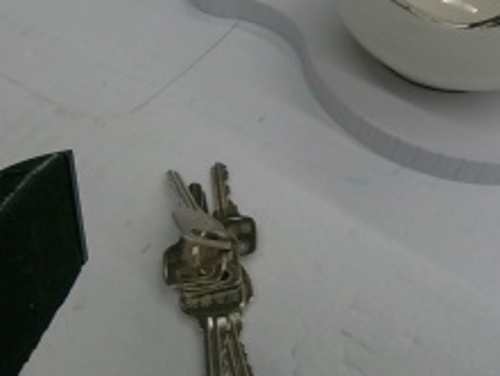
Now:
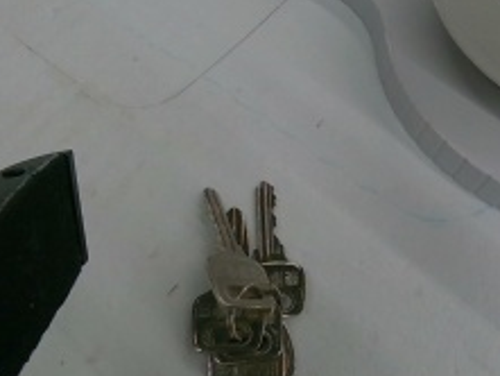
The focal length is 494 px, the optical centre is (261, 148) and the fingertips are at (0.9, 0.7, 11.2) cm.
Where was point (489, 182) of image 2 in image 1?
[398, 144]
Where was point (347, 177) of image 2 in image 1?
[286, 155]
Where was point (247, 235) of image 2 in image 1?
[206, 201]
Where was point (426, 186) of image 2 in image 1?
[351, 156]
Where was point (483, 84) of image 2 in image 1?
[390, 77]
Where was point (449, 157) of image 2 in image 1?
[365, 130]
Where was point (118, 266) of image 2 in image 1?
[98, 233]
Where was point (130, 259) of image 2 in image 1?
[107, 228]
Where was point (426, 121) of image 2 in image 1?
[345, 105]
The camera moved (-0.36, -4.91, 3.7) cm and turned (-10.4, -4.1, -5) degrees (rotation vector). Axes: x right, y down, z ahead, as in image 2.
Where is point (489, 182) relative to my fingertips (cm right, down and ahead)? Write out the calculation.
Same point in image 1: (398, 144)
Lens distortion: small
With the camera's turn undone = (398, 144) rotated by (10.4, 4.1, 5) degrees = (443, 66)
Parallax in y = 66 − 182 = -116 px
Pixels from centre = 66 − 148 = -82 px
Depth = (focal length × move down − pixels from centre × move ahead) / parallax = (494 × (-4.91) − (-82) × 3.7) / (-116) = (-2425.54 − (-303.4)) / (-116) = -2122.14 / (-116) = 18.3 cm
Right of the camera = (x − centre x) × depth / focal length = (489 − 261) × 18.3 / 494 = 8.4 cm
Down from the camera = (y − centre y) × depth / focal length = (182 − 148) × 18.3 / 494 = 1.3 cm
From the fingertips = (right, down, depth) − fingertips = (8.4, 1.3, 18.3) − (0.9, 0.7, 11.2) = (7.5, 0.6, 7.1) cm
Is that point where the fingertips would close? no
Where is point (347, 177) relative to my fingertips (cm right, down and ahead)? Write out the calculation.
Same point in image 1: (286, 155)
Lens distortion: small
With the camera's turn undone = (286, 155) rotated by (10.4, 4.1, 5) degrees = (326, 68)
Parallax in y = 68 − 177 = -109 px
Pixels from centre = 68 − 148 = -80 px
Depth = (focal length × move down − pixels from centre × move ahead) / parallax = (494 × (-4.91) − (-80) × 3.7) / (-109) = (-2425.54 − (-296)) / (-109) = -2129.54 / (-109) = 19.5 cm
Right of the camera = (x − centre x) × depth / focal length = (347 − 261) × 19.5 / 494 = 3.4 cm
Down from the camera = (y − centre y) × depth / focal length = (177 − 148) × 19.5 / 494 = 1.1 cm
From the fingertips = (right, down, depth) − fingertips = (3.4, 1.1, 19.5) − (0.9, 0.7, 11.2) = (2.5, 0.4, 8.3) cm
Is that point where the fingertips would close? no
